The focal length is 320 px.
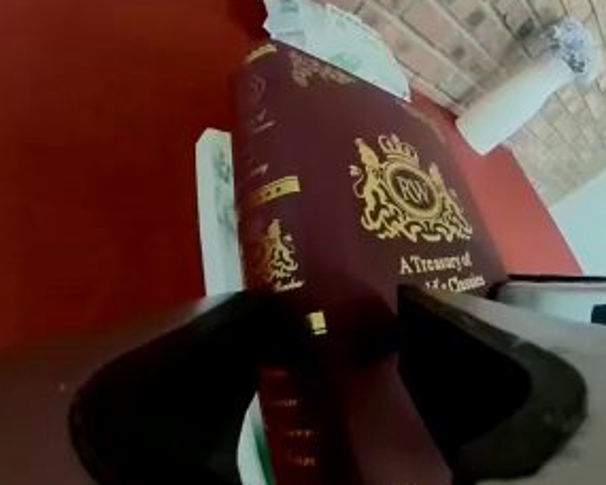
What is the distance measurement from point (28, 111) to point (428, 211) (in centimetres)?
20.5

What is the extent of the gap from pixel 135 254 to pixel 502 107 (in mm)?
615

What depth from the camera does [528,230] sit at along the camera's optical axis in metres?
0.534

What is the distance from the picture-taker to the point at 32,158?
0.128 meters

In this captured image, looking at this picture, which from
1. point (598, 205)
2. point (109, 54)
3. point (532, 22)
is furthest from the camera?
point (598, 205)

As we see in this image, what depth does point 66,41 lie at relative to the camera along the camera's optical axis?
0.152 m

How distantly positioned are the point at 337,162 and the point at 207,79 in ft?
0.545

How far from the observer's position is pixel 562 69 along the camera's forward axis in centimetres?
39.9

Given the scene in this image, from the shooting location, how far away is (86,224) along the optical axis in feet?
0.451

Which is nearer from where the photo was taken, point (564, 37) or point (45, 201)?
point (45, 201)

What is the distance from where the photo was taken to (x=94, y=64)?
0.163 metres

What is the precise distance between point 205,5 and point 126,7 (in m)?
0.095

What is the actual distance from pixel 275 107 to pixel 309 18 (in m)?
0.239

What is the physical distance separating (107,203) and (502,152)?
859 millimetres

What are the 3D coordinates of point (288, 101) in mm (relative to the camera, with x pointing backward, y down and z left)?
(-113, -53, 6)

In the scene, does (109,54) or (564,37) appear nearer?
(109,54)

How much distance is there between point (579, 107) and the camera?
684mm

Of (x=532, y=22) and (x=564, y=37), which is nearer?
(x=564, y=37)

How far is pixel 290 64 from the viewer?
117mm

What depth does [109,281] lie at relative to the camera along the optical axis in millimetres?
137

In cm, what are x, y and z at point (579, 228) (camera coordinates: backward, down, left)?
(-135.5, 2.6, -140.1)

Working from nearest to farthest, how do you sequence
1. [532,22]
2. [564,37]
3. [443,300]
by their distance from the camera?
[443,300], [564,37], [532,22]

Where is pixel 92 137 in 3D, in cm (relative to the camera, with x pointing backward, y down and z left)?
(-15.1, -5.0, 11.5)
